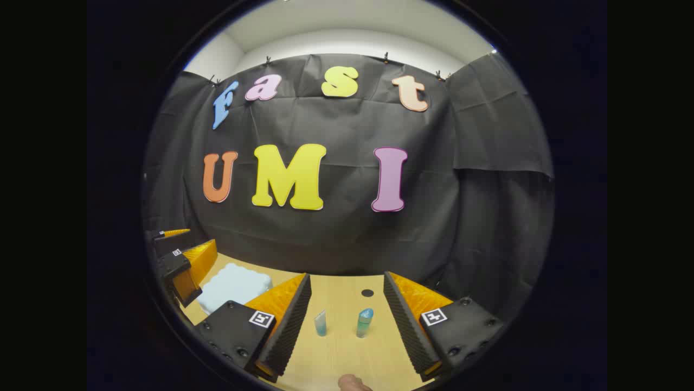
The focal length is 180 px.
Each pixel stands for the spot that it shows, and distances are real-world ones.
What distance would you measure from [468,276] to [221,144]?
5.355 ft

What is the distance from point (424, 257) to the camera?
2.754 feet

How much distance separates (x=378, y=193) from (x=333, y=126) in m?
0.41

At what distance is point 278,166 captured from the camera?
0.77 metres

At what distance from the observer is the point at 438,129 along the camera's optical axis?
2.531 ft

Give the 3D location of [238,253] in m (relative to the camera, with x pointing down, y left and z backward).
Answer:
(0.265, 0.583, -0.852)

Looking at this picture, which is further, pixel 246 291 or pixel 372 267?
pixel 372 267

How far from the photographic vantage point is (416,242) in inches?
32.83

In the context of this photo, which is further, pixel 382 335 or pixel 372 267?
pixel 372 267

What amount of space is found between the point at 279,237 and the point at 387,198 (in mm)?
544

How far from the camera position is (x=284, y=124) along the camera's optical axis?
75.0cm

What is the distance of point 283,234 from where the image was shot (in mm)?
805

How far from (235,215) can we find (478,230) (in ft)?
4.21

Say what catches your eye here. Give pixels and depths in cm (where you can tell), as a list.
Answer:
- clear tube [320,323]
- wooden table [341,347]
- teal-capped bottle [364,322]: 38.3 cm

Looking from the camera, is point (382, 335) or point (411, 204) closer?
point (382, 335)

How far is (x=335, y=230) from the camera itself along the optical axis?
791mm

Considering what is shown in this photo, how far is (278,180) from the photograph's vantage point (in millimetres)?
771

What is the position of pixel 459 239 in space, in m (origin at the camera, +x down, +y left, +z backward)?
(0.177, -0.663, -0.848)
